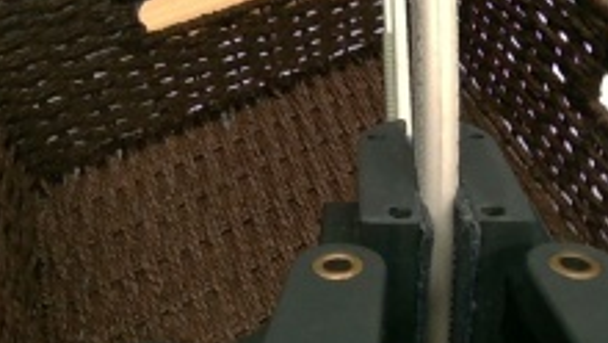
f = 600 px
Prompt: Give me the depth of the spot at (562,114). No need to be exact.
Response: I'd estimate 28 cm.

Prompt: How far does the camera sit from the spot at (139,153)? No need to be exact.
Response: About 35 cm from the camera.

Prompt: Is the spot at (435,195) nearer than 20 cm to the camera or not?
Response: yes

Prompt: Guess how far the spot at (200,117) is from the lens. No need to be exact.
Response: Estimated at 36 cm.

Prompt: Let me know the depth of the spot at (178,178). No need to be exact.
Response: The camera is 34 cm from the spot at (178,178).

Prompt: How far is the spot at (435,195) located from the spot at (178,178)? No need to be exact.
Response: Roughly 27 cm.

